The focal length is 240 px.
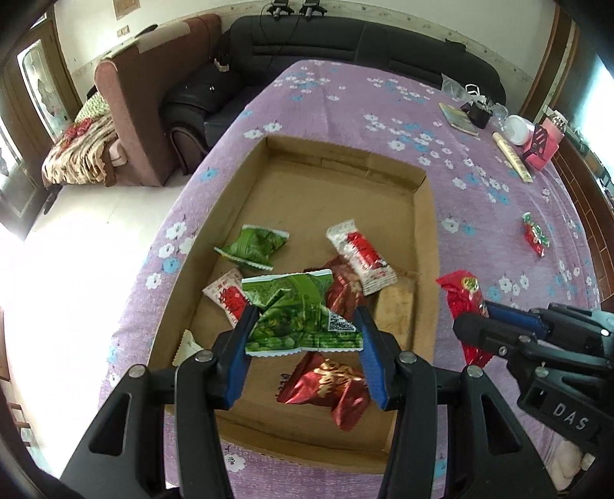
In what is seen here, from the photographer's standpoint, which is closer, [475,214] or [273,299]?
[273,299]

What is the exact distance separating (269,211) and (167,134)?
4.118 feet

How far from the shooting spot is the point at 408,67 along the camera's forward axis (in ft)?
3.07

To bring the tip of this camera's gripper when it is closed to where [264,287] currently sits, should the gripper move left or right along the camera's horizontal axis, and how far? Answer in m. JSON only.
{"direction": "left", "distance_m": 0.019}

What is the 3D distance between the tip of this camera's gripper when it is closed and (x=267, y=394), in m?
0.09

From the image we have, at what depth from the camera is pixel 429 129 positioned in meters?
0.35

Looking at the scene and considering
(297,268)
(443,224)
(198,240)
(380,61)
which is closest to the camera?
(198,240)

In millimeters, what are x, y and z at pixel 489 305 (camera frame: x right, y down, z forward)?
(119, 34, 115)

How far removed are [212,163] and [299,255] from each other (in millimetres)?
173

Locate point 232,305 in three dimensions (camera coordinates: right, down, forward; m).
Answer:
(-0.058, 0.042, 0.180)

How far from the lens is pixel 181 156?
3.817 feet

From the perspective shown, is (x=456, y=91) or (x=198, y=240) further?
(x=456, y=91)

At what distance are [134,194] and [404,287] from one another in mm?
1625

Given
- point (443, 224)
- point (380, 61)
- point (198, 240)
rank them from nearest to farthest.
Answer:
point (198, 240), point (443, 224), point (380, 61)

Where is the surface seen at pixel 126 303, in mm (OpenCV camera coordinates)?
(-180, 50, 185)

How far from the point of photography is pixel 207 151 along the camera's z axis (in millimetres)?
1111

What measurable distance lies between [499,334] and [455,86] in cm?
134.3

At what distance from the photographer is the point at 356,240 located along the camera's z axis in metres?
0.20

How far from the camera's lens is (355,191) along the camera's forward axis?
10.29 inches

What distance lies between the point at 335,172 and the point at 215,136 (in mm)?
1002

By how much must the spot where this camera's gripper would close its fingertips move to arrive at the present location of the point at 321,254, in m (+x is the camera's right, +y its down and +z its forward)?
(0.016, -0.033, 0.090)

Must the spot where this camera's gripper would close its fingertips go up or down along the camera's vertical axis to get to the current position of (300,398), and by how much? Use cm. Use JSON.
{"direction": "down", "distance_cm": 6.6}

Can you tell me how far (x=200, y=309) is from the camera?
0.19m

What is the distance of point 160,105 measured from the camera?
0.88 metres

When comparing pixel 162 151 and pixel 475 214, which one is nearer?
pixel 475 214

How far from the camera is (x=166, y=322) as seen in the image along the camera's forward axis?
0.506ft

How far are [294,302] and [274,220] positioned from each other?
0.480 feet
